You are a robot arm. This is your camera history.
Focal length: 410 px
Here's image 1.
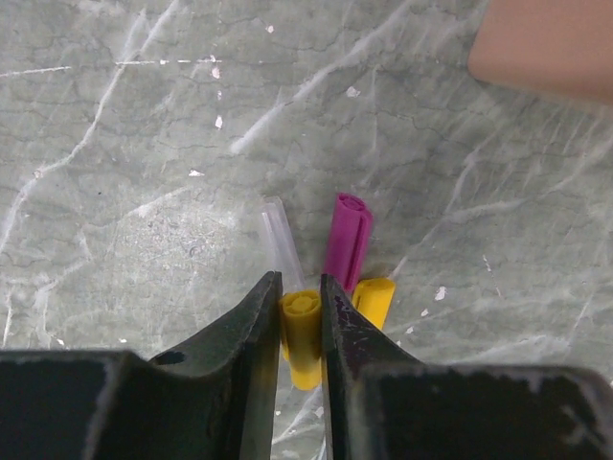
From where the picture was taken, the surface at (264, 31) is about 13.2 cm away.
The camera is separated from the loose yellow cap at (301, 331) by 12.3 cm.
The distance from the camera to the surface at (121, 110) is 14.2 cm.
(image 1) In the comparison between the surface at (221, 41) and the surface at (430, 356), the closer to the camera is the surface at (221, 41).
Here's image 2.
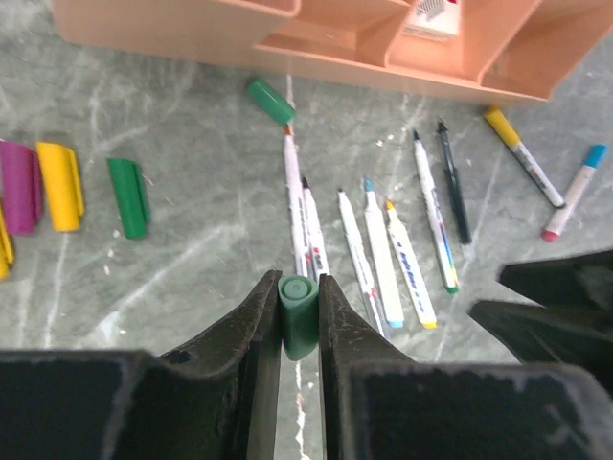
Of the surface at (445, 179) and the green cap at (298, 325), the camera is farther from the surface at (445, 179).
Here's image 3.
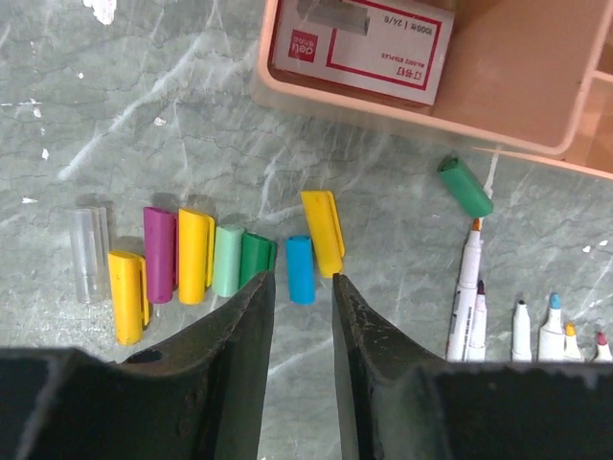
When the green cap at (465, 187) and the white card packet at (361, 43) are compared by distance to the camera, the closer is the white card packet.
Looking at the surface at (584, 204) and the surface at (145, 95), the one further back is the surface at (584, 204).
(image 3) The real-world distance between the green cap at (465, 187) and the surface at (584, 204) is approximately 7.7 cm.
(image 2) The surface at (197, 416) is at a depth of 4.9 cm.
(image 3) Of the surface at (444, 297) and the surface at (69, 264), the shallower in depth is the surface at (69, 264).
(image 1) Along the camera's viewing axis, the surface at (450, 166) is 14.9 cm out.
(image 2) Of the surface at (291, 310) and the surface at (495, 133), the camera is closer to the surface at (291, 310).
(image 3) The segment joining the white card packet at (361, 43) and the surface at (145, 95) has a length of 8.9 cm.
